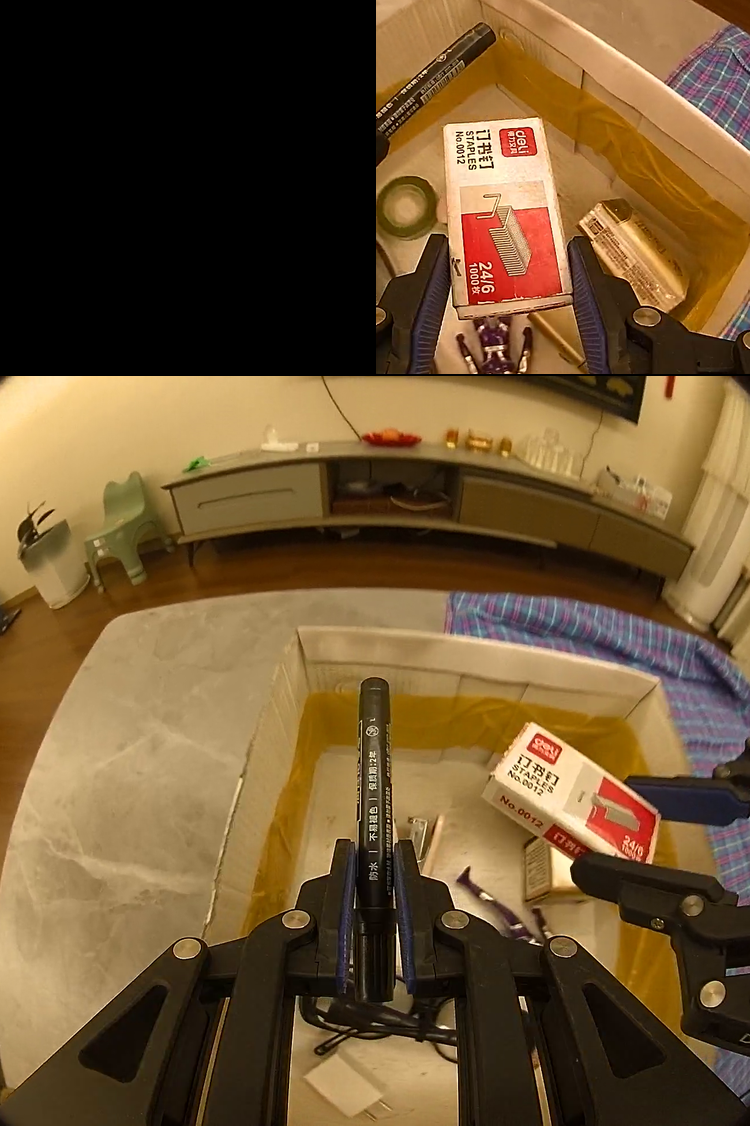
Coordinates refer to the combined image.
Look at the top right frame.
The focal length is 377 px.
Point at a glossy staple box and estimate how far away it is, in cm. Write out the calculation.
Location: (503, 199)
Edges: (447, 222), (560, 211)
Apparent size = √((560 - 447)² + (222 - 211)²) = 114 px
Real size ≈ 3.7 cm
Depth = focal length · real size / apparent size = 377 · 3.7 / 114 = 12.2 cm
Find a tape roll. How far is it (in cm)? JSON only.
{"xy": [406, 206], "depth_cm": 27.3}
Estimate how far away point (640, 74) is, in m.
0.164
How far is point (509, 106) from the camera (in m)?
0.305
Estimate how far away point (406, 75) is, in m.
0.234
